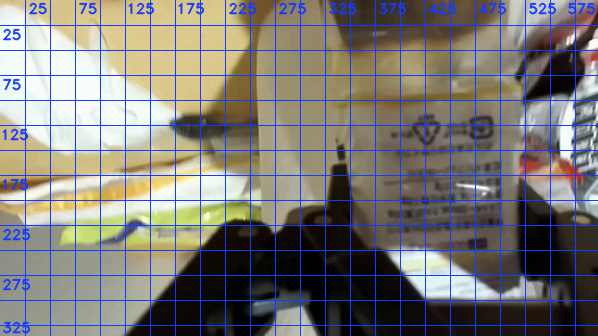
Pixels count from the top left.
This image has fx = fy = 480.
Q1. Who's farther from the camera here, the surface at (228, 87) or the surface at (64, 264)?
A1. surface at (64, 264)

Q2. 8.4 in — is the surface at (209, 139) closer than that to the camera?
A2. No

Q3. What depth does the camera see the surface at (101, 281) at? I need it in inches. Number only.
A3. 33.0

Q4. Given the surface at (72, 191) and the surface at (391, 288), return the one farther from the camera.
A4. surface at (72, 191)

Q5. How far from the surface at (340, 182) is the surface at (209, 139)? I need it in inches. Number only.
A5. 12.2

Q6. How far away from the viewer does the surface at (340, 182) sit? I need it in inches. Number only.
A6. 5.8

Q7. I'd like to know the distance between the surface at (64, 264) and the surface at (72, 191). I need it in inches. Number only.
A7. 17.2

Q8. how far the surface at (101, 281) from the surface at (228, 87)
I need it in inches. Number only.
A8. 22.8

